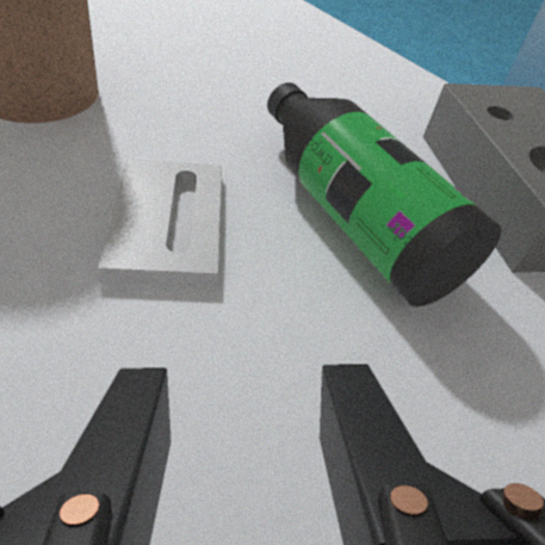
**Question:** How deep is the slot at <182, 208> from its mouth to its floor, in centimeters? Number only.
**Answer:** 1.0

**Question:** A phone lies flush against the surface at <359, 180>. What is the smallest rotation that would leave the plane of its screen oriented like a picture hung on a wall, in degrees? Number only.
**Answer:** 38

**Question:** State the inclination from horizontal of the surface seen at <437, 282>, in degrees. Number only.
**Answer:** 90

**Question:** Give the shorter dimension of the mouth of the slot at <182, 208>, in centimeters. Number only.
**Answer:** 1.5

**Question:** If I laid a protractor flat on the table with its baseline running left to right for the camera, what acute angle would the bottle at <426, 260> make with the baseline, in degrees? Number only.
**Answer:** 60

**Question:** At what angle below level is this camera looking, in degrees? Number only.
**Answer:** 48

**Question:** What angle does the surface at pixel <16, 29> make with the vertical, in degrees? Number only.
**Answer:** 0

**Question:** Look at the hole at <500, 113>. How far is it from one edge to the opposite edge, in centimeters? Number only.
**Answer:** 2.0

